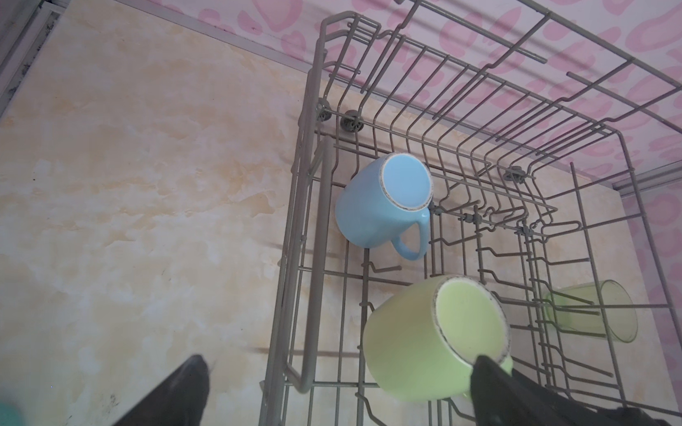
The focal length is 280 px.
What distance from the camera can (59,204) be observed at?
27.5cm

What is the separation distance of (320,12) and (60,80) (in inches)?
12.88

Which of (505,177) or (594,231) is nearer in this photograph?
(505,177)

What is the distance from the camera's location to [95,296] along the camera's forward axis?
26.5 centimetres

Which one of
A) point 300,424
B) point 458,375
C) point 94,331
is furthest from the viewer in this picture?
point 300,424

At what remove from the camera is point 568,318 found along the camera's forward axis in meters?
0.442

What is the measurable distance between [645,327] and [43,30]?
3.647 ft

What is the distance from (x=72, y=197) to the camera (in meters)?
0.281

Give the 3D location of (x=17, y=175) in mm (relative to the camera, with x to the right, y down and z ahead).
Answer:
(-323, -36, 269)

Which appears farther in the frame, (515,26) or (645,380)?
(645,380)

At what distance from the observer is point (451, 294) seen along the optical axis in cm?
18.9

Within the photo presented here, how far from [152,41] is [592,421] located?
55.9 cm

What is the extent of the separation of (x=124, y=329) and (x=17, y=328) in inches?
3.17

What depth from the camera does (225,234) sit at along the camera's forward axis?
12.83 inches

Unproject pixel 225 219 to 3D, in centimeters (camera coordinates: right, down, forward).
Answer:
(-13.9, 0.7, 33.1)

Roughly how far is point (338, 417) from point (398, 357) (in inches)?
6.87

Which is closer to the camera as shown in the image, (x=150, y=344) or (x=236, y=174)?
(x=150, y=344)

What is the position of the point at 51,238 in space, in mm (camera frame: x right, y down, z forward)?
(-284, 23, 265)

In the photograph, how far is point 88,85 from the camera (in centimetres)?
31.7

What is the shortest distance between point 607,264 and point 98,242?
879 millimetres

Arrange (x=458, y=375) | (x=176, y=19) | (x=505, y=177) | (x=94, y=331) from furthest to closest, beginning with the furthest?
(x=505, y=177) > (x=176, y=19) > (x=94, y=331) > (x=458, y=375)

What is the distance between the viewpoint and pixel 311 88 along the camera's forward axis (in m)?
0.242

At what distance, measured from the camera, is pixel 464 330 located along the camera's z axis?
18.1cm
